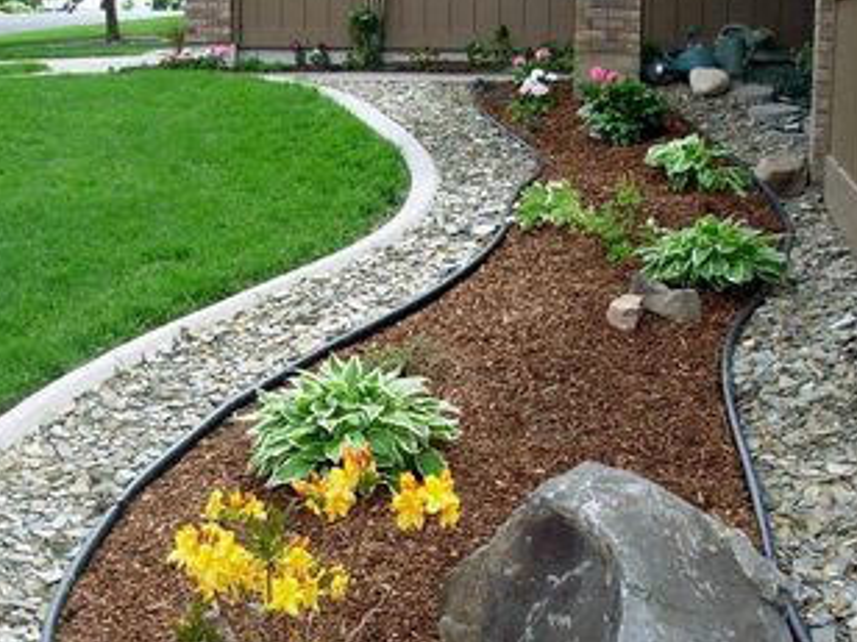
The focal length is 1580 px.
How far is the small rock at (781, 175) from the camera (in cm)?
757.4
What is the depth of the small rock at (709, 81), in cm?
1026.2
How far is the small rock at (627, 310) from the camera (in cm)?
555.5
